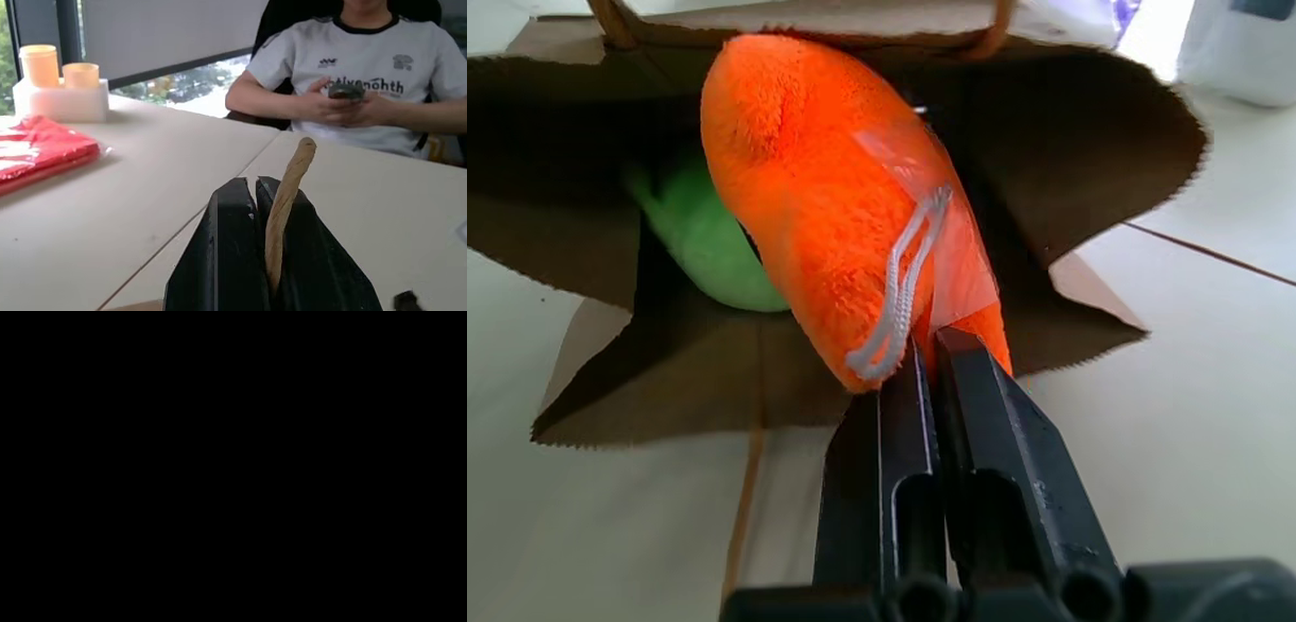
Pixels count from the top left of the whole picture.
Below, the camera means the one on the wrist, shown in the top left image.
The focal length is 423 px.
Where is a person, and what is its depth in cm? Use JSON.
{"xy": [369, 69], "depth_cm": 97.1}
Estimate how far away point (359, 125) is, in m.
0.914
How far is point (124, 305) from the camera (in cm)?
35.9
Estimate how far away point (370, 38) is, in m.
0.978
